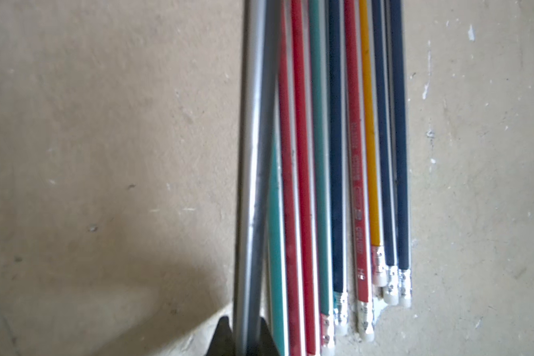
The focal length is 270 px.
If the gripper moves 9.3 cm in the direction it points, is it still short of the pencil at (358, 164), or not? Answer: no
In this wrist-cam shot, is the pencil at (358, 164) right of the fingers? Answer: yes
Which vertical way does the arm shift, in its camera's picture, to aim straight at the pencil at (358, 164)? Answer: up
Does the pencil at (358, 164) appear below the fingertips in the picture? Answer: no
